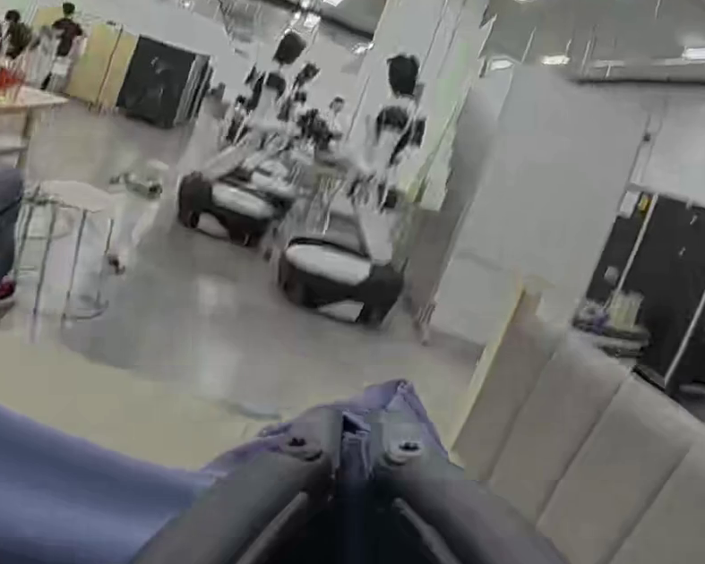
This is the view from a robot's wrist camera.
Query: Find the real distance, not the image one, between the spot at (667, 359) and the spot at (581, 235).
A. 3.57 m
B. 1.29 m
C. 1.81 m
D. 2.54 m
Result: B
Query: From the camera's viewpoint, is the spot at (667, 359) closer in than the spot at (633, 474)?
A. No
B. Yes
Result: A
Query: What depth would a depth sensor at the camera report for the spot at (357, 374)?
A. 1.27 m
B. 0.69 m
C. 2.35 m
D. 4.35 m
Result: C
Query: Find the distance between the spot at (580, 7) and the camera.
A. 6.07 m
B. 17.78 m
C. 10.39 m
Result: A
Query: How far is the spot at (403, 199) located from the spot at (357, 374)?
A. 3.13 m
B. 4.90 m
C. 1.27 m
D. 2.00 m
Result: C
Query: Let me know the depth of the spot at (581, 235).
A. 1.39 m
B. 2.97 m
Result: B
Query: What's the z-distance of the spot at (403, 199) from the camera?
A. 1.50 m
B. 2.18 m
C. 3.15 m
D. 4.57 m
Result: C
